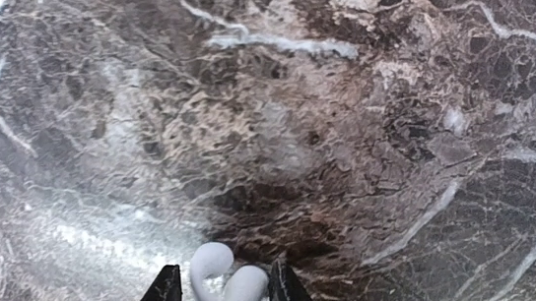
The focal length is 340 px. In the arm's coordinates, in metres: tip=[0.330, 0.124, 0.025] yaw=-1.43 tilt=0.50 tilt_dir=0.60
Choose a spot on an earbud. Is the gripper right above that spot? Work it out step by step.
Earbud: at (229, 288)
Where the gripper would land: (234, 262)
Offset right in the image ~ -0.001 m
Offset up in the image ~ -0.008 m
Image right, in the arm's axes = (cos(yaw), sin(yaw)) = (cos(-1.43), sin(-1.43)) = (0.140, -0.990)
Image up, in the arm's axes = (-sin(yaw), cos(yaw)) = (0.990, 0.140)
Move = offset right * image right + offset up * image up = -0.001 * (0.140, -0.990) + (-0.008) * (0.990, 0.140) = (-0.008, 0.000) m
Goal = tip + move = (0.330, 0.124) + (-0.008, 0.000) = (0.322, 0.124) m
Length of the move = sqrt((-0.008)**2 + 0.000**2) = 0.008 m
Lined up (within 0.02 m)? 0.008 < 0.02, so yes
